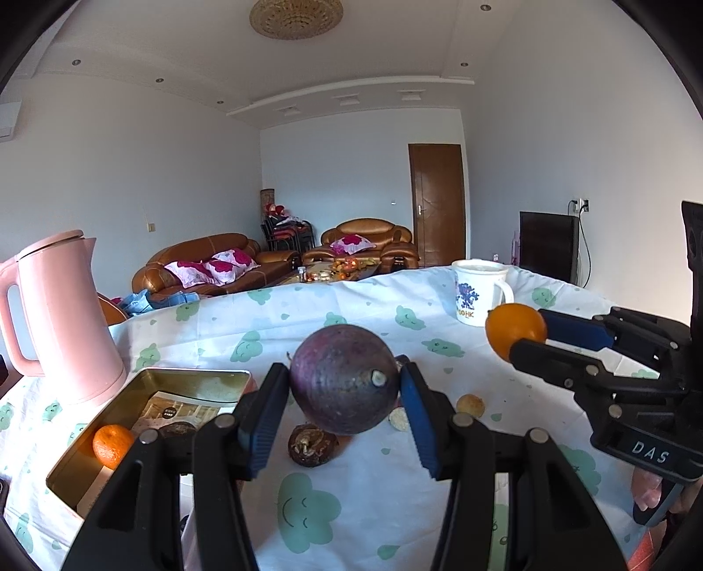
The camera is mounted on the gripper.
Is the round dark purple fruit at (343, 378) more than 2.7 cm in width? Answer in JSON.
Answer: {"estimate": true}
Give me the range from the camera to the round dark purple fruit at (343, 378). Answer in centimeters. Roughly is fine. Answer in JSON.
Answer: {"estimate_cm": 10}
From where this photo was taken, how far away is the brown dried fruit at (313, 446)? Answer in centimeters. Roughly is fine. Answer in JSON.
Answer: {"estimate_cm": 18}
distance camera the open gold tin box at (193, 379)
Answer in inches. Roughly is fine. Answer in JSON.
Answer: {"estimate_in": 10}
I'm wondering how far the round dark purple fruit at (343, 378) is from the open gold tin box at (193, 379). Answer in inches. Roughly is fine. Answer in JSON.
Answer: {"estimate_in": 9}
